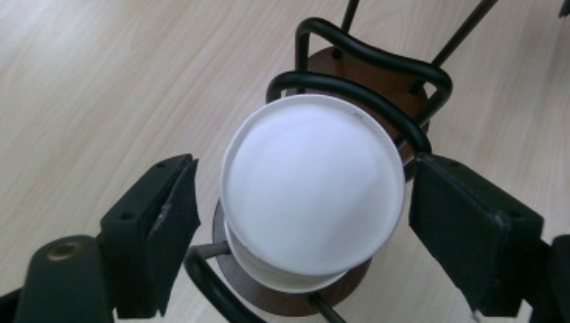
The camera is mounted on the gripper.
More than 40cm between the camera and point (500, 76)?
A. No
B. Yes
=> A
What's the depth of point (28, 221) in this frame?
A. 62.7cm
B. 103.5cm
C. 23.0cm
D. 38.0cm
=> C
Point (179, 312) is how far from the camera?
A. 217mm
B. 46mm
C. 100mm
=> A
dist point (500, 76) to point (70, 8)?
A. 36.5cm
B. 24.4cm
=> A
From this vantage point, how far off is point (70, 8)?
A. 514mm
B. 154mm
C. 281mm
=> C
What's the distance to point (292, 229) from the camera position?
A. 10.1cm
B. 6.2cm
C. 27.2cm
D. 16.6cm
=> A
